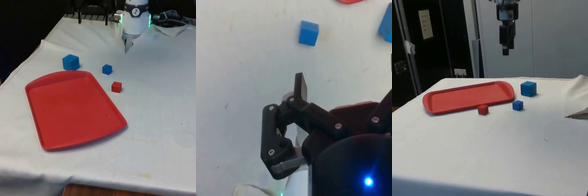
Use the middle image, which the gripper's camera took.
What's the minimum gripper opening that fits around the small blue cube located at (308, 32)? about 3 centimetres
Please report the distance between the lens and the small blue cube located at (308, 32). about 41 centimetres
